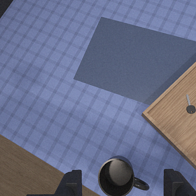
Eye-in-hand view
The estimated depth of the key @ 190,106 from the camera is 0.446 meters.
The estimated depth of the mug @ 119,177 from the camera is 0.434 meters.
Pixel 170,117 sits 0.450 meters from the camera.
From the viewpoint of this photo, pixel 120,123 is 0.471 meters away.
